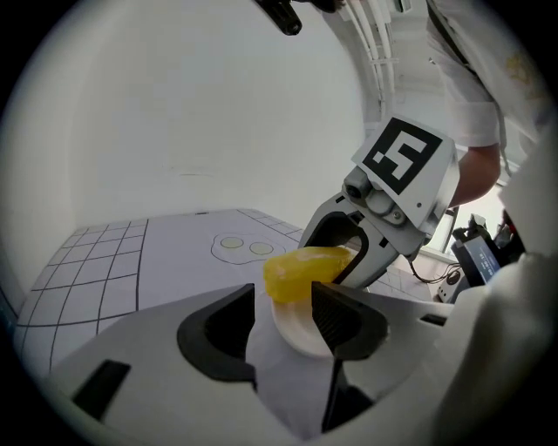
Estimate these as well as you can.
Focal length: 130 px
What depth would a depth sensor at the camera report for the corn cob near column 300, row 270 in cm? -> Approx. 11.5 centimeters
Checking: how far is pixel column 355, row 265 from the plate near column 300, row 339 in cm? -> Approx. 8.4 centimeters
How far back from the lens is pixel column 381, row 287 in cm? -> Approx. 17.7 centimeters
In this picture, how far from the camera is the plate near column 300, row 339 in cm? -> Approx. 9.2 centimeters
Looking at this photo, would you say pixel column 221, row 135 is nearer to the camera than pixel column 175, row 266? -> No
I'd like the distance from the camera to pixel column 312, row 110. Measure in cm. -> Approx. 61.1 centimeters
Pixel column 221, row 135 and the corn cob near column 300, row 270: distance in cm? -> Approx. 46.0 centimeters
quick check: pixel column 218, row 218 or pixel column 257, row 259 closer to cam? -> Pixel column 257, row 259
